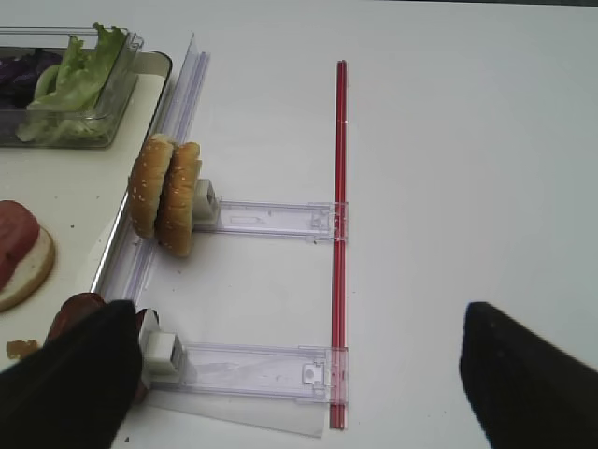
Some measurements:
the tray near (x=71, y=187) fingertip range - 14.8 inches
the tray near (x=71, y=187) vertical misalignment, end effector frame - down: 2.5 inches
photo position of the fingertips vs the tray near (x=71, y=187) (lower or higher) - lower
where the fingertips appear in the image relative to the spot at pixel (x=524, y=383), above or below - above
